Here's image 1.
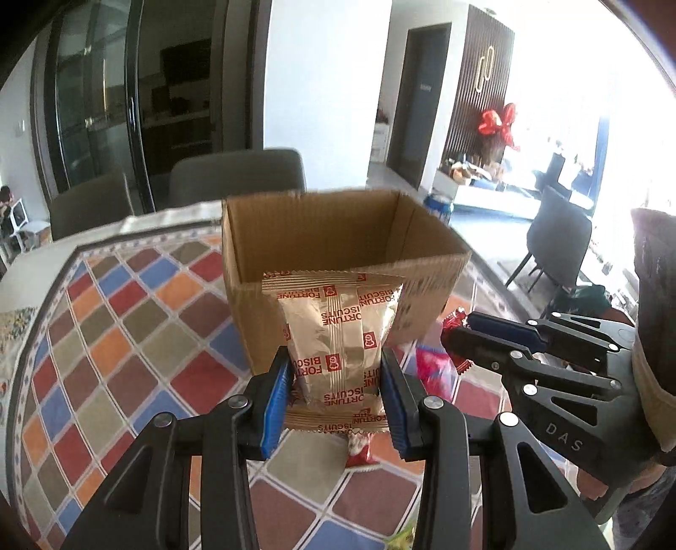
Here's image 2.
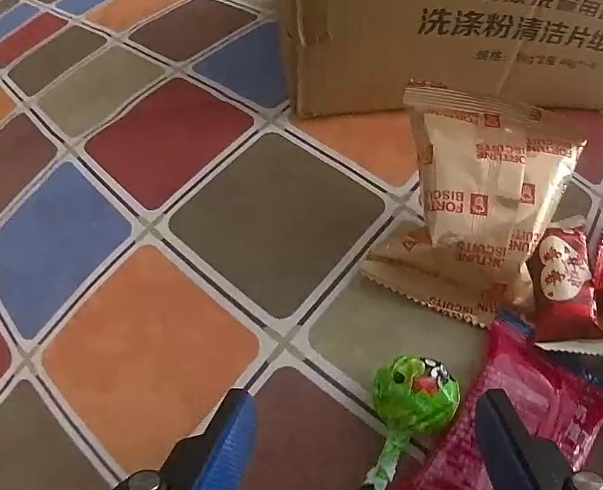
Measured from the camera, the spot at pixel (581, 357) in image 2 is 13.3 cm away.
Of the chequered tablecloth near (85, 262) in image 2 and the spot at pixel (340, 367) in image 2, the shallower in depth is the spot at pixel (340, 367) in image 2.
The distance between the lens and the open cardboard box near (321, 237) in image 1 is 33.9 cm.
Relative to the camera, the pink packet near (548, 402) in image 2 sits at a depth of 11.6 cm.
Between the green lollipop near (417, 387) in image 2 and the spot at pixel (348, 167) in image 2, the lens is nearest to the green lollipop near (417, 387) in image 2.
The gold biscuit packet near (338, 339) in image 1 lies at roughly 10.4 cm from the camera.
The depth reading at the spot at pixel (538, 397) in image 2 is 11.7 cm.
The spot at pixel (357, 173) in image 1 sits 141.5 cm from the camera.
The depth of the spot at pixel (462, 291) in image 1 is 42.2 cm.
